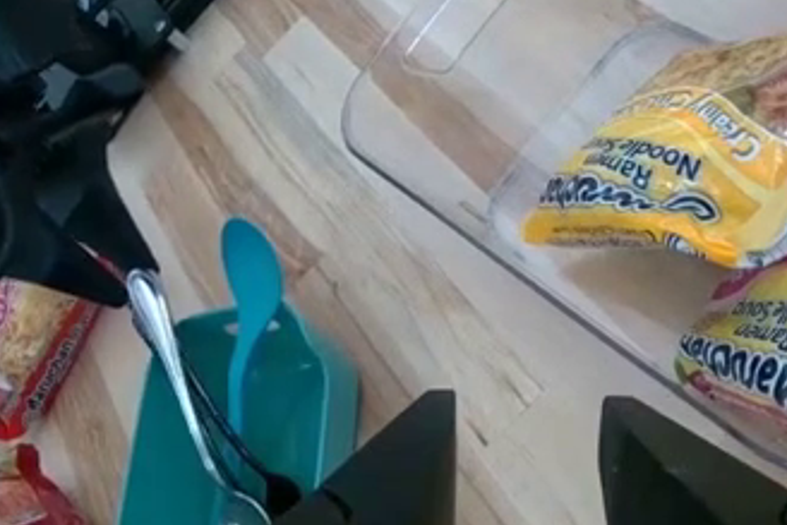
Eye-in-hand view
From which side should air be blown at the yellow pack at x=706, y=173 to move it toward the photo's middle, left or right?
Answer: right
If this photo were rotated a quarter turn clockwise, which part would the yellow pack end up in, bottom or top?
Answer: bottom
